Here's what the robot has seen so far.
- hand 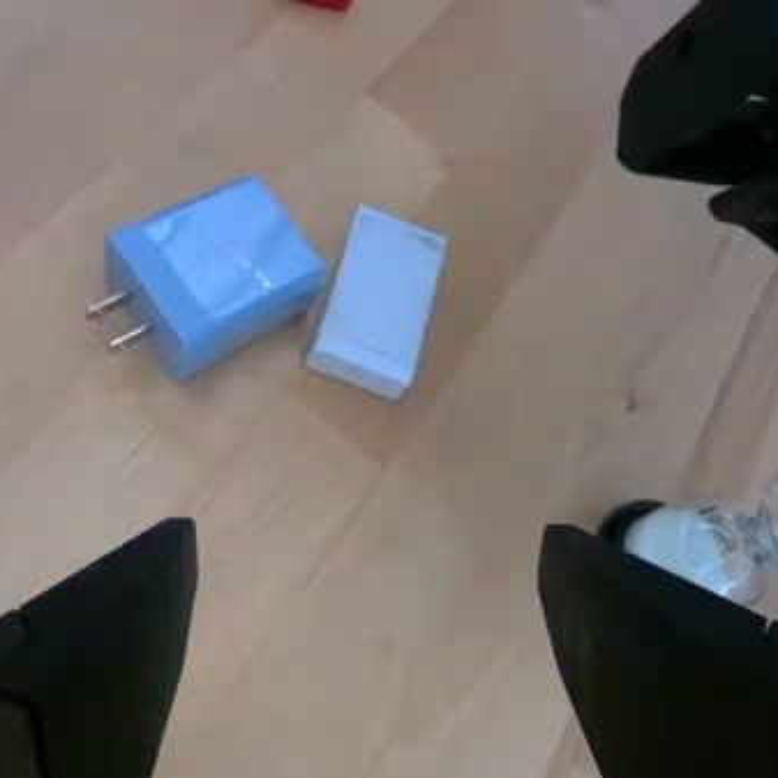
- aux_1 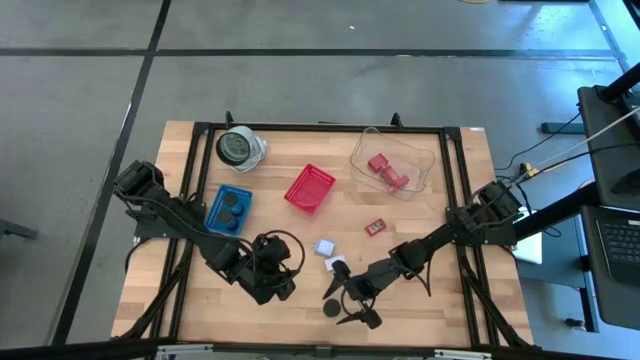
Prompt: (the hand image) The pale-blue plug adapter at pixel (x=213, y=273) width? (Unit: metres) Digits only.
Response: 0.059

